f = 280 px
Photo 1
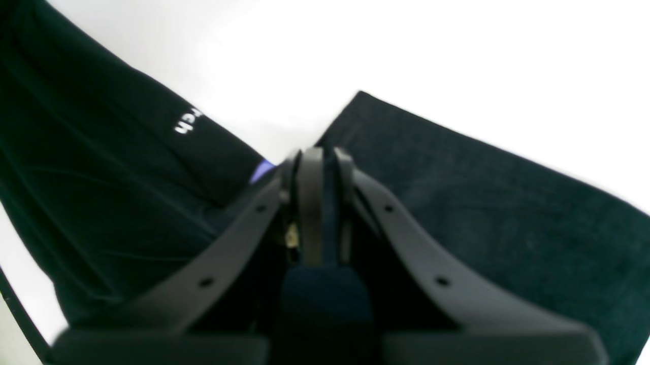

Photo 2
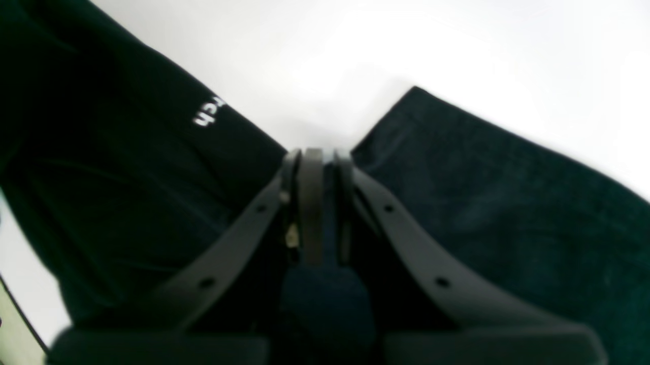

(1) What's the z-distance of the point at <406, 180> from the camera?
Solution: Approx. 0.192 m.
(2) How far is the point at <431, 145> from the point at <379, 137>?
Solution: Approx. 0.037 m.
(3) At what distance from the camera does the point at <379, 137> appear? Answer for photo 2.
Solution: Approx. 0.193 m.
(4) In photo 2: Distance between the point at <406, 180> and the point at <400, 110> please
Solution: Approx. 0.049 m.
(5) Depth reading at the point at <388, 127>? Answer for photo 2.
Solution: Approx. 0.193 m.
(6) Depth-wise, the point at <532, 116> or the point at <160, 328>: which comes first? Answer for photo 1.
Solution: The point at <160, 328>.
